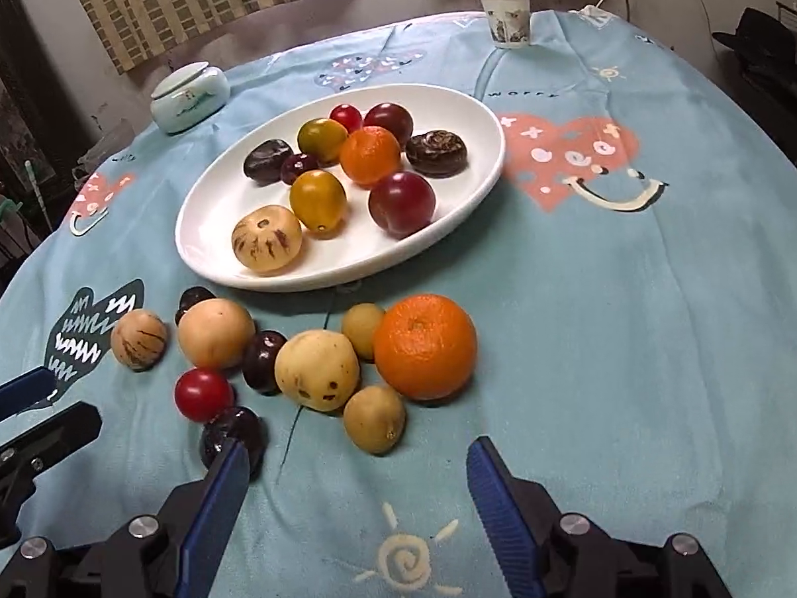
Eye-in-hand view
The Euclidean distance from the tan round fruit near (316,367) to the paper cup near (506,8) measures 20.7 inches.
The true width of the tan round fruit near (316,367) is 1.5 inches.
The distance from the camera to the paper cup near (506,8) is 14.6 inches.
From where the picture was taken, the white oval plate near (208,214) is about 12.4 inches away.
